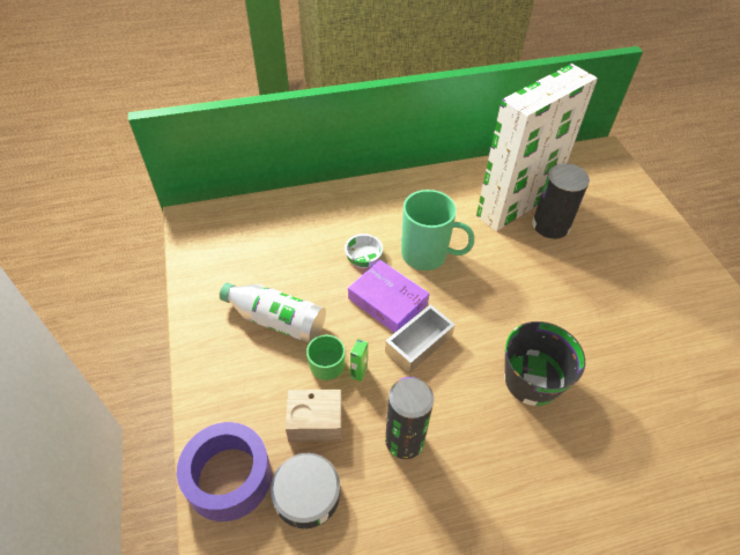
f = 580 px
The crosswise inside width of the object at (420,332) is 4.1 centimeters.
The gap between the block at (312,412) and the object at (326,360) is 3.5 centimeters.
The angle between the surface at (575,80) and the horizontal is 0°.
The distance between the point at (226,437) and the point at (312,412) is 11.5 centimeters.
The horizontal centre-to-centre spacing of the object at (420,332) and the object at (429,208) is 18.4 centimeters.
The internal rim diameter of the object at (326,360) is 5.0 centimeters.
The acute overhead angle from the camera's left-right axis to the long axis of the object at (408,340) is 44°.
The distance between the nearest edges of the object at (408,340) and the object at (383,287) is 1.0 centimeters.
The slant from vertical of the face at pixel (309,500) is 90°.
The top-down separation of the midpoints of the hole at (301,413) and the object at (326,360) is 10.2 centimeters.
